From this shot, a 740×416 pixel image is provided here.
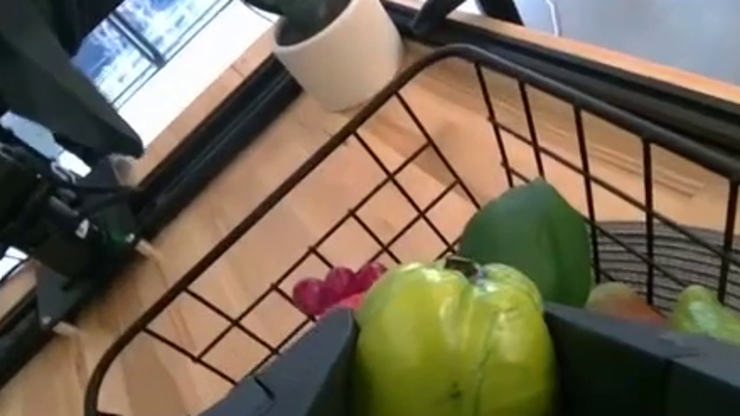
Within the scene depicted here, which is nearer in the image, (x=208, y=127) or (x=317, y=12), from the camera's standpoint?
(x=317, y=12)

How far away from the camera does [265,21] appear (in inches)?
27.99

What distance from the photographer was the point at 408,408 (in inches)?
3.19

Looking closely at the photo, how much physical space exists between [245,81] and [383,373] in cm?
55.0

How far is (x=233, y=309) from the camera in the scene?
417mm

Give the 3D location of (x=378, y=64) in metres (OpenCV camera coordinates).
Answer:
(0.008, -0.121, 0.470)

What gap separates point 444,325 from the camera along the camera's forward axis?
8.4 centimetres

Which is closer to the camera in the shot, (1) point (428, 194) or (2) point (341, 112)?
(1) point (428, 194)

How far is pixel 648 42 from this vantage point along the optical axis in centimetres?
151.2

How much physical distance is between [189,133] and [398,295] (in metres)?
0.546

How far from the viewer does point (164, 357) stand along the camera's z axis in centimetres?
42.5

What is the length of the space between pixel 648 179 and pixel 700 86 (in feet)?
0.521

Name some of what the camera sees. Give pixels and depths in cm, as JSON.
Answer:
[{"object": "light green pepper", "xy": [455, 386], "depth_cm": 8.0}]

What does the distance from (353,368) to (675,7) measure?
5.878 ft

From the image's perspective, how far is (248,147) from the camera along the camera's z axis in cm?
54.9

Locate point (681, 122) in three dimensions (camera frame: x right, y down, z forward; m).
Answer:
(0.170, -0.047, 0.293)

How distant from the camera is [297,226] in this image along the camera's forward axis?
0.435m

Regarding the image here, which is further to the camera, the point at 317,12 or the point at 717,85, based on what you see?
the point at 317,12
